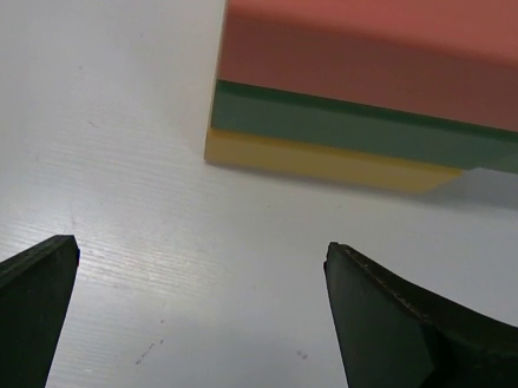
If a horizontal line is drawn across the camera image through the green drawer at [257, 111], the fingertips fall below it.
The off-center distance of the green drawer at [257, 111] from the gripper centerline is 3.0 cm right.
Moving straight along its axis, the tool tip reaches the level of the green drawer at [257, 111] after 14.1 cm.
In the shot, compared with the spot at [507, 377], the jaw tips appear higher.
